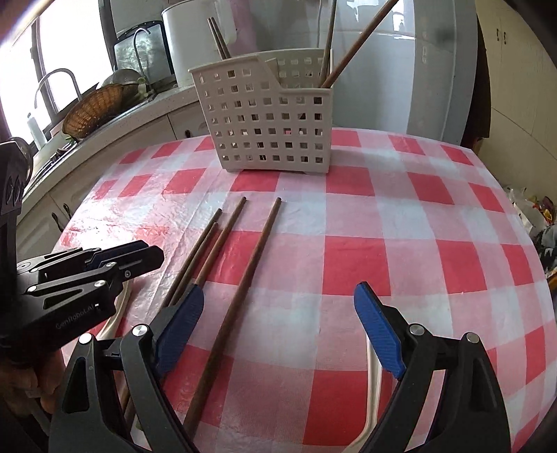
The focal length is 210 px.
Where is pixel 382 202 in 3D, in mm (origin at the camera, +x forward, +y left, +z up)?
(210, -109, 29)

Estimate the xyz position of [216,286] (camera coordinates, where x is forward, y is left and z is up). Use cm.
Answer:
(16.9, 5.2, -4.6)

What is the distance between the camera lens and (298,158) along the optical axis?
23.7 cm

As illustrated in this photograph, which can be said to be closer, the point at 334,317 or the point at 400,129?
the point at 334,317

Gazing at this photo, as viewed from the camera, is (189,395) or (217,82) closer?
(189,395)

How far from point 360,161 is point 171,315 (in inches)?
10.69

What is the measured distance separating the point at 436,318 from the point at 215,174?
299 mm

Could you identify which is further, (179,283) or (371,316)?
(179,283)

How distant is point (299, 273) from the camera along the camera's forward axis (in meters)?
0.170

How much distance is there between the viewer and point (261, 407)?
0.106 meters

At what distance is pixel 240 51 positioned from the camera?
1.604 feet

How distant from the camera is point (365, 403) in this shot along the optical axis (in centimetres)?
9.8

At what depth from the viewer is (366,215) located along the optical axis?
201mm

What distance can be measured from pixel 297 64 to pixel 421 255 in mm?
253

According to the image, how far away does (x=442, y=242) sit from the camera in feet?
0.551

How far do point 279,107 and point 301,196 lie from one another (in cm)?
9.7

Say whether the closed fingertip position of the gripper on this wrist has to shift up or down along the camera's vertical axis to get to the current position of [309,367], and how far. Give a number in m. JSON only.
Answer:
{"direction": "down", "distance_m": 0.055}

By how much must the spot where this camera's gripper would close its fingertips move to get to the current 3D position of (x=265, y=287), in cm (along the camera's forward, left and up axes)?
(3.6, 1.2, -0.9)

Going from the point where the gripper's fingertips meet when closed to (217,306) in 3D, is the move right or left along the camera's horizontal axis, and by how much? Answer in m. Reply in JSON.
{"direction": "left", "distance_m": 0.050}

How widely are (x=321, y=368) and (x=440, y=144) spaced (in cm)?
41.0

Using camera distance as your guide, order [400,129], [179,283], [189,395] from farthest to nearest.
[400,129]
[179,283]
[189,395]

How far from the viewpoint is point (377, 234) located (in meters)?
0.185

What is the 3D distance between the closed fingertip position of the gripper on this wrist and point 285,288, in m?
0.035

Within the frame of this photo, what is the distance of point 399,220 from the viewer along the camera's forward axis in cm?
19.2

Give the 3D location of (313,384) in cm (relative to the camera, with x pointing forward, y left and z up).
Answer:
(11.3, -2.2, -10.1)

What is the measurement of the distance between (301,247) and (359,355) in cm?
10.1

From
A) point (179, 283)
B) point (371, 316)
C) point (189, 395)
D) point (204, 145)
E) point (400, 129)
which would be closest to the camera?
point (371, 316)
